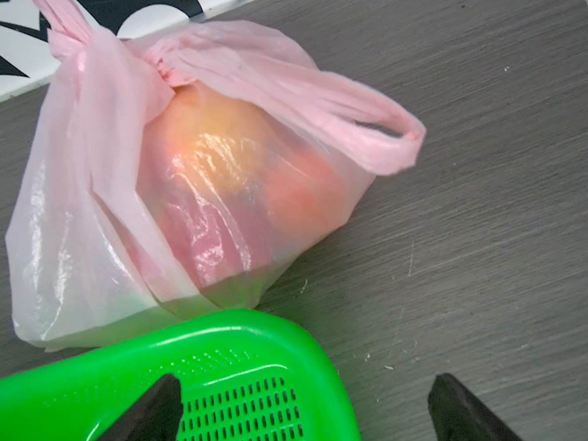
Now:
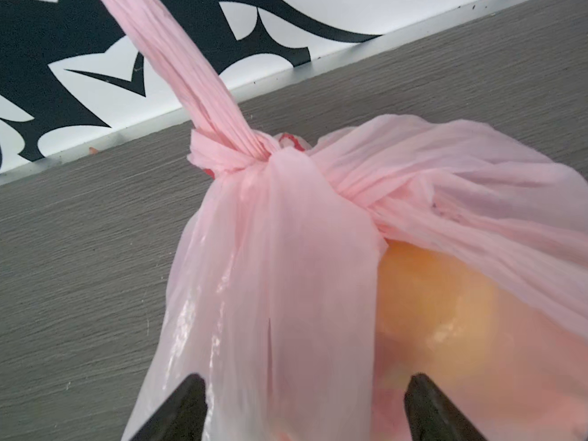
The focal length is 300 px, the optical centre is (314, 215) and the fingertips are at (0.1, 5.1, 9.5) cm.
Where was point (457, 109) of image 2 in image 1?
[307, 42]
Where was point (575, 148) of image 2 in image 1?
[385, 64]
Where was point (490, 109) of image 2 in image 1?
[329, 40]
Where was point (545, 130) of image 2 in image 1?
[366, 53]
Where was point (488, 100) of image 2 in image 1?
[328, 33]
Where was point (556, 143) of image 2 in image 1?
[372, 62]
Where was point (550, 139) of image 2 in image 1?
[368, 60]
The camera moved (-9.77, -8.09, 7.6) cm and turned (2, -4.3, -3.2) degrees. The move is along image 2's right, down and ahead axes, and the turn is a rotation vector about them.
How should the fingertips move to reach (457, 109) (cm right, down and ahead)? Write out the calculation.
Same point in image 1: (307, 42)
Lens distortion: small
Without the rotation = (307, 42) rotated by (-2, 4.3, 3.2) degrees = (339, 56)
Shift in x = 339 − 457 = -118 px
Pixels from centre = 339 − 314 = 25 px
Depth = (focal length × move right − pixels from centre × move ahead) ÷ shift = (300 × (-9.77) − 25 × 7.6) ÷ (-118) = (-2931 − 190) ÷ (-118) = -3121 ÷ (-118) = 26.4 cm
Right of the camera ≈ 12.6 cm
Down from the camera ≈ -8.7 cm
From the fingertips = (right, down, depth) − fingertips = (12.6, -8.7, 26.4) − (0.1, 5.1, 9.5) = (12.5, -13.8, 16.9) cm
Between the fingers? no
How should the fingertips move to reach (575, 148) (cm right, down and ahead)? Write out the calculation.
Same point in image 1: (385, 64)
Lens distortion: small
Without the rotation = (385, 64) rotated by (-2, 4.3, 3.2) degrees = (416, 79)
Shift in x = 416 − 575 = -159 px
Pixels from centre = 416 − 314 = 102 px
Depth = (focal length × move right − pixels from centre × move ahead) ÷ shift = (300 × (-9.77) − 102 × 7.6) ÷ (-159) = (-2931 − 775.2) ÷ (-159) = -3706.2 ÷ (-159) = 23.3 cm
Right of the camera ≈ 20.4 cm
Down from the camera ≈ -4.9 cm
From the fingertips = (right, down, depth) − fingertips = (20.4, -4.9, 23.3) − (0.1, 5.1, 9.5) = (20.3, -10.0, 13.8) cm
Between the fingers? no
